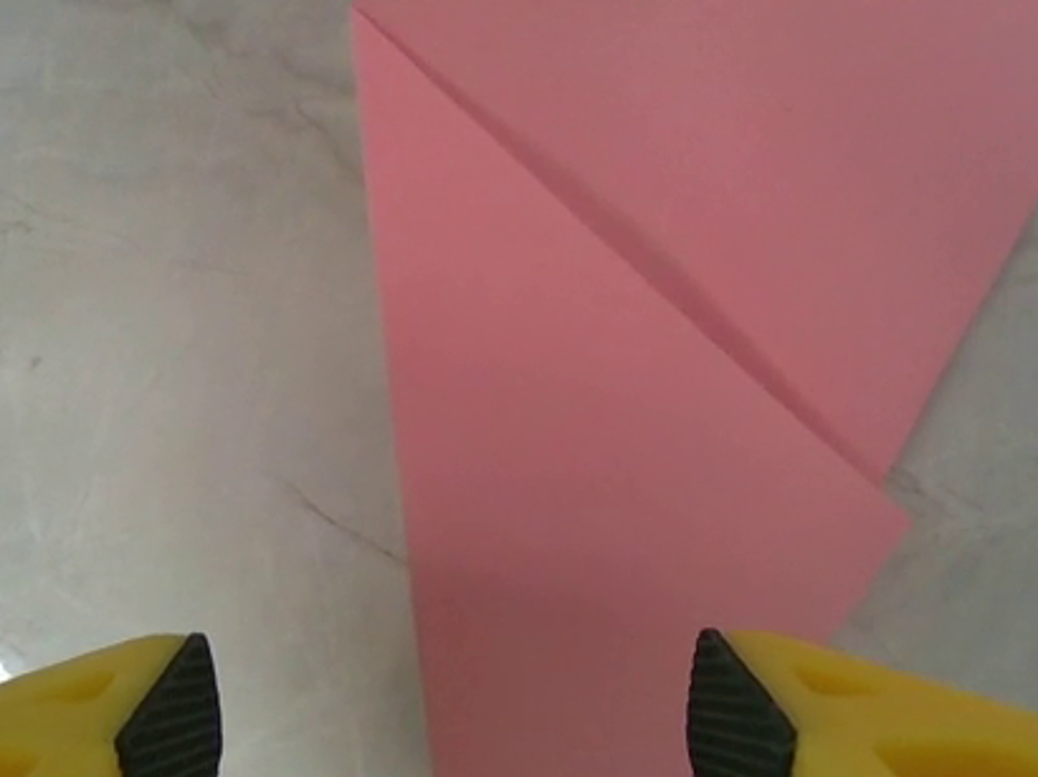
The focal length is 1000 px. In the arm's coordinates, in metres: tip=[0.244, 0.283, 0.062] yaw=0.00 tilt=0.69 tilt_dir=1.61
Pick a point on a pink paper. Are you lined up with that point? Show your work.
Pink paper: pixel (613, 497)
Where the gripper would land if lowered vertically: (464, 636)
Error right in the picture ≈ 0.021 m
Error up in the picture ≈ 0.020 m
Picture right, in the arm's axes = (cos(yaw), sin(yaw)) = (cos(0.00), sin(0.00)) = (1.000, 0.000)
Picture up, in the arm's axes = (-sin(yaw), cos(yaw)) = (0.000, 1.000)
Move = error right · picture right + error up · picture up = 0.021 · (1.000, 0.000) + 0.020 · (0.000, 1.000) = (0.021, 0.020) m
Goal = tip + move = (0.244, 0.283) + (0.021, 0.020) = (0.265, 0.303) m
Length of the move = √(0.021² + 0.020²) = 0.029 m
Lined up (within 0.02 m)? 0.029 ≥ 0.02, so no
